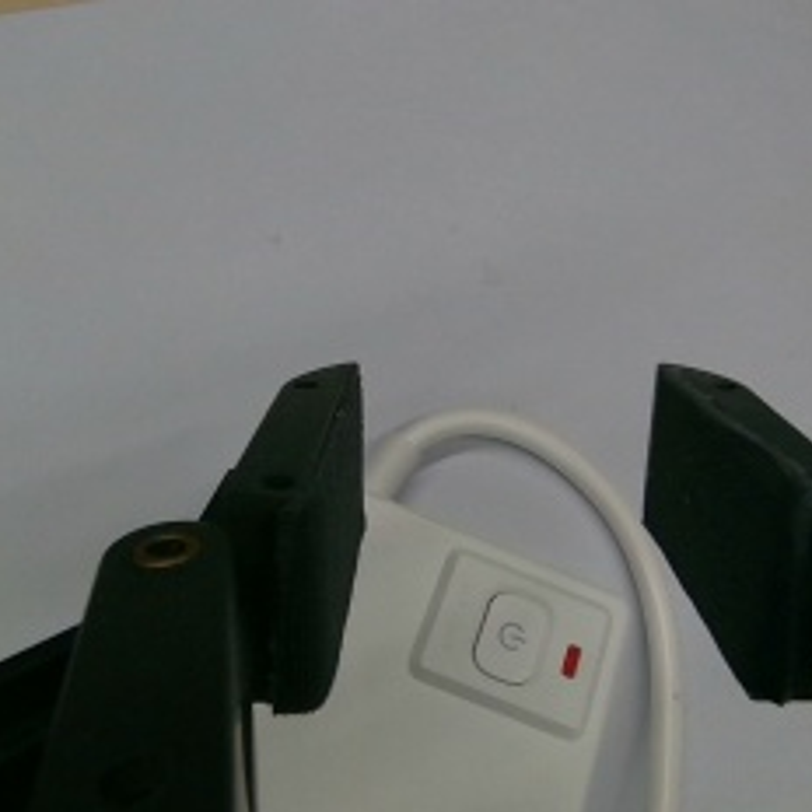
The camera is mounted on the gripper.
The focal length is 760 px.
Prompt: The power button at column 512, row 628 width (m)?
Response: 0.013 m

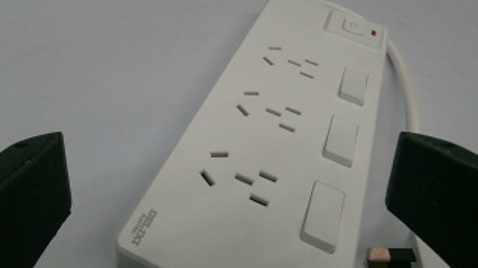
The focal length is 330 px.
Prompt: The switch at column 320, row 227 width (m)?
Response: 0.014 m

